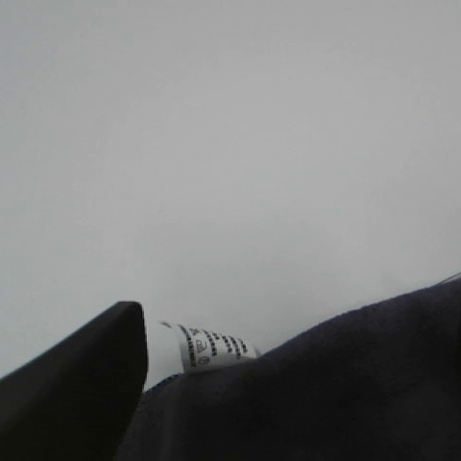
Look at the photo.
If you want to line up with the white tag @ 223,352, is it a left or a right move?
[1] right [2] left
2

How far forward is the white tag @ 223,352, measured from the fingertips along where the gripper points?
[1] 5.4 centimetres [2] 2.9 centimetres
1

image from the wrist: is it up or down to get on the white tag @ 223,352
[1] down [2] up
1

